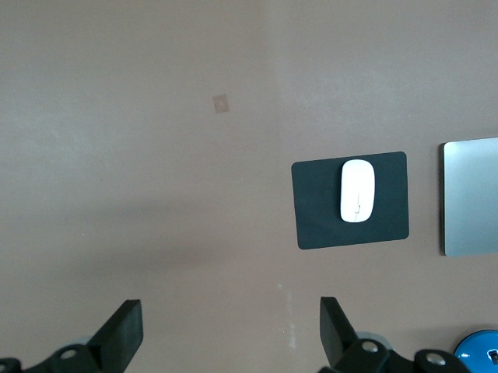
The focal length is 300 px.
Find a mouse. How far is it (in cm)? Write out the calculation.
Location: (359, 175)
Edge pixels: (356, 222), (359, 159)
Apparent size = sqrt((359 - 356)^2 + (222 - 159)^2) = 63 px
Real size: about 11.2 cm
Distance from the camera = focal length * real size / apparent size = 300 * 11.2 / 63 = 53.3 cm
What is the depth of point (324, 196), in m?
0.546
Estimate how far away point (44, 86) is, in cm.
51.6
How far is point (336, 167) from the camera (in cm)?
53.9
